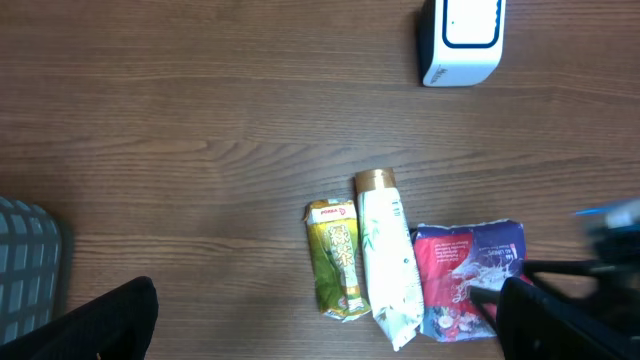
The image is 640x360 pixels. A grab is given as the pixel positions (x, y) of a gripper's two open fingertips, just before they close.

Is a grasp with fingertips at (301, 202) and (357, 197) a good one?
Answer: No

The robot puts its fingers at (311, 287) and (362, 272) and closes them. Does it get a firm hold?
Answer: Yes

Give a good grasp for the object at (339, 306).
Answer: [[302, 278], [368, 269]]

